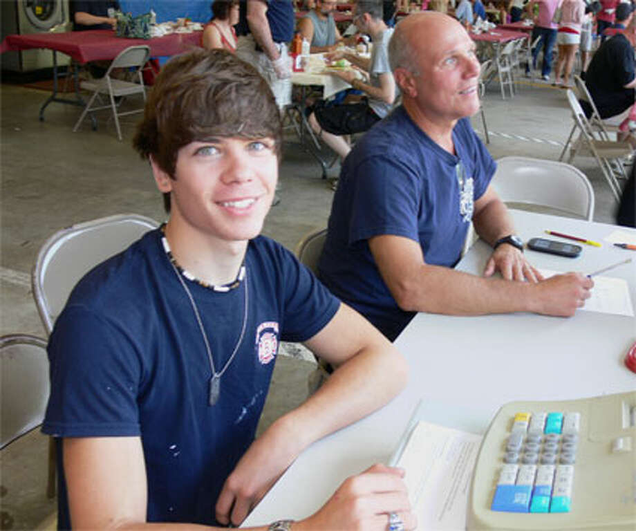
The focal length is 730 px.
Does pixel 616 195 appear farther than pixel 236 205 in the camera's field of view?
Yes

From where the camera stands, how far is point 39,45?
21.7 ft

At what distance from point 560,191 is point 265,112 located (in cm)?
198

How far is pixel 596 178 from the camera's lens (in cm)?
607

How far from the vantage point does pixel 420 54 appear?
207cm

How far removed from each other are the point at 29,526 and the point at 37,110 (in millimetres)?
6216

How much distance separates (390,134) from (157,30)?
6.15 metres

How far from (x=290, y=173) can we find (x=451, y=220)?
3882 millimetres

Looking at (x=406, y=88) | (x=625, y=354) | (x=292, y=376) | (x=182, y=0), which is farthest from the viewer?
(x=182, y=0)

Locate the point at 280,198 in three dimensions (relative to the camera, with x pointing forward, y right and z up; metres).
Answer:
(5.16, -0.27, 0.47)

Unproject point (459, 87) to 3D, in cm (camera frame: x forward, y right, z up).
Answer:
(204, 39, 49)

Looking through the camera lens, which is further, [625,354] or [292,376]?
[292,376]

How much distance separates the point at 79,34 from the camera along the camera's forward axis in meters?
7.15

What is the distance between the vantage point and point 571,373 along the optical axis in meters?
1.39

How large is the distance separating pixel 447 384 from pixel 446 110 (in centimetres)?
95

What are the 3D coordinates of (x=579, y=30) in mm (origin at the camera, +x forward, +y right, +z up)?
(11070, 3954, 3547)

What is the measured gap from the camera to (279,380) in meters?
2.93

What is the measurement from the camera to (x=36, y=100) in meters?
7.93

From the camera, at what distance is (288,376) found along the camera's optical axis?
2.96 m

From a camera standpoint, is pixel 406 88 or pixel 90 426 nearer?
pixel 90 426

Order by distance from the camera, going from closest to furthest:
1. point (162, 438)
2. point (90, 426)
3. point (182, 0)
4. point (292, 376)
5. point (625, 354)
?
point (90, 426)
point (162, 438)
point (625, 354)
point (292, 376)
point (182, 0)

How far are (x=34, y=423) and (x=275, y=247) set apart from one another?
652 millimetres

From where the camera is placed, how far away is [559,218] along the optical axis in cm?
237
